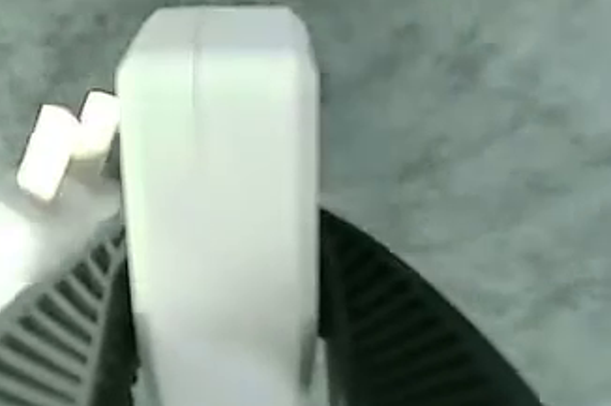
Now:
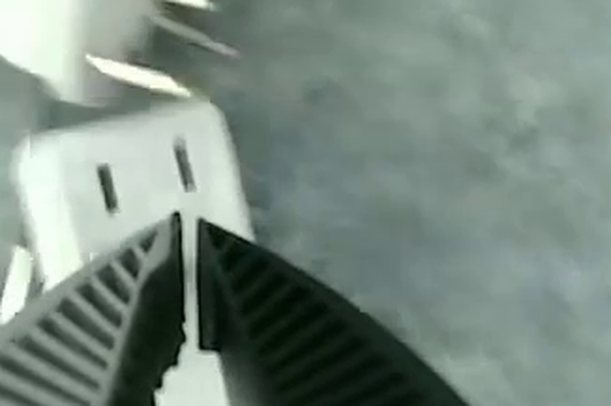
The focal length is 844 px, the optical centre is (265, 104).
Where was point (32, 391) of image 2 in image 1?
on the gripper
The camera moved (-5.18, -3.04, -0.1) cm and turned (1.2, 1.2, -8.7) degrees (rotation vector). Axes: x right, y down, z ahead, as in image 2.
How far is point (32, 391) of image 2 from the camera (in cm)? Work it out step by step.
Same point in image 1: it moves with the camera, so can't triangulate
Estimated depth ≈ 8.8 cm
